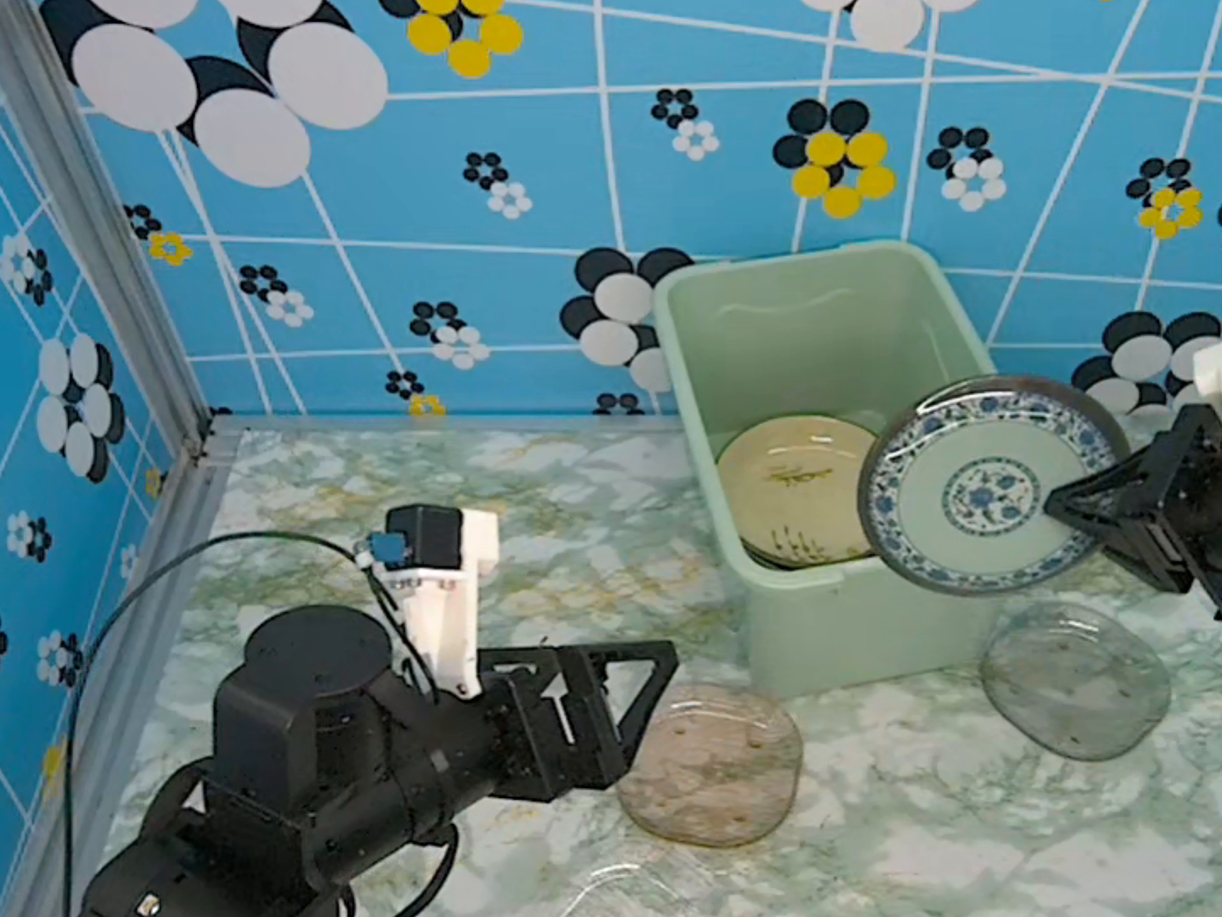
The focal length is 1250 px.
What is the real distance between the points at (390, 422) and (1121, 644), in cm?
72.5
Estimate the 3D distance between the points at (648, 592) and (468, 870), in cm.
28.8
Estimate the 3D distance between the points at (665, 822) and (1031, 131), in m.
0.63
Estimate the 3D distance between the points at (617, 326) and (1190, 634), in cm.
58.7
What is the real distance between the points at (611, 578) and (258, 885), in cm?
64.2
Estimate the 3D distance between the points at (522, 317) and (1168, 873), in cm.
73.6
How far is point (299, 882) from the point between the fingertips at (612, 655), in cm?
21.8
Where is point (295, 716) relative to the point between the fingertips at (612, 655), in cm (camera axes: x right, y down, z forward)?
-10.2, 0.3, -20.5
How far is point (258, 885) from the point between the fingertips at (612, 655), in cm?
23.5
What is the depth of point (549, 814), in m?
0.97
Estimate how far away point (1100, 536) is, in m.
0.63
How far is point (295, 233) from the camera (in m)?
1.10
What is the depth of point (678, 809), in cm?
96.9
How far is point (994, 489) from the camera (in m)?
0.71
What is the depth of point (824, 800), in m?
0.97
